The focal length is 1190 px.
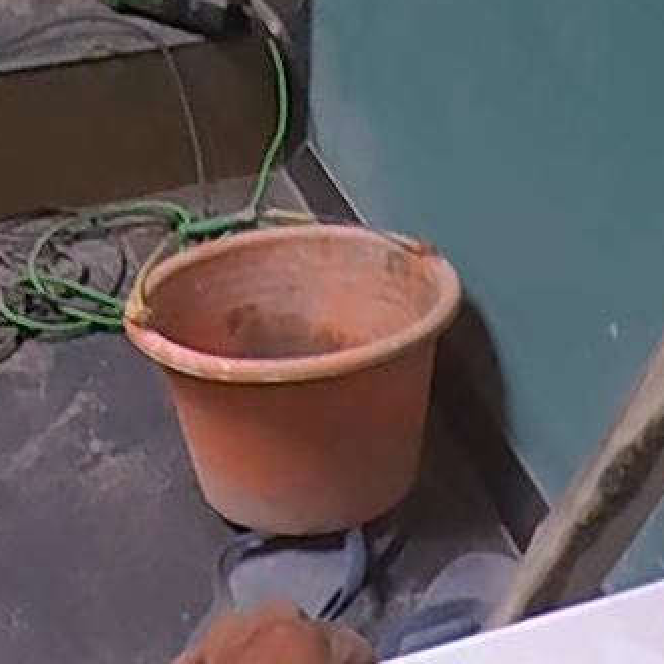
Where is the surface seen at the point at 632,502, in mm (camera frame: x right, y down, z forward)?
(168, 96, 674)

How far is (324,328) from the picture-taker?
3.764 ft

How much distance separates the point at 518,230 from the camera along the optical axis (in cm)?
99.3

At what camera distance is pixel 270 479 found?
3.170ft

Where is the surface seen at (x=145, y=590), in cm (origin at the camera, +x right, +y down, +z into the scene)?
(-15.8, 21.9, 99.4)

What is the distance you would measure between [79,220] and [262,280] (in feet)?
1.379

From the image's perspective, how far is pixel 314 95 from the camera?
4.621 ft

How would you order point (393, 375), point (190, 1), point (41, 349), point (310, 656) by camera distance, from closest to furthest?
point (310, 656) → point (393, 375) → point (41, 349) → point (190, 1)

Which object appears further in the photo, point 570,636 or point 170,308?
point 170,308

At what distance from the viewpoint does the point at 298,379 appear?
35.28 inches

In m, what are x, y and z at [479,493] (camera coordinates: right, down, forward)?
(0.130, 0.143, 1.053)

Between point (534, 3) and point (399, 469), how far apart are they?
38.3 centimetres

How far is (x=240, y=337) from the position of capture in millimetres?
1139

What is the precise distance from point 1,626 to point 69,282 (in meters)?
0.491

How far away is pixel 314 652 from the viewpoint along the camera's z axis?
48.8 cm

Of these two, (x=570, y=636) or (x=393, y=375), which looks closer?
(x=570, y=636)

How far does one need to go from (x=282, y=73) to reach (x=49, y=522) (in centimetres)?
63.9

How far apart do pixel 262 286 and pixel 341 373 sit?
0.241m

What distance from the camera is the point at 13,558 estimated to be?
1024 millimetres

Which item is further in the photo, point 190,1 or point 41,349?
point 190,1

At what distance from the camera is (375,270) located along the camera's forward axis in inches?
43.81

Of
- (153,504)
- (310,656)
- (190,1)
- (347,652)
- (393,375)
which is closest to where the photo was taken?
(310,656)

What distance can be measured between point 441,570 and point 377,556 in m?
0.056
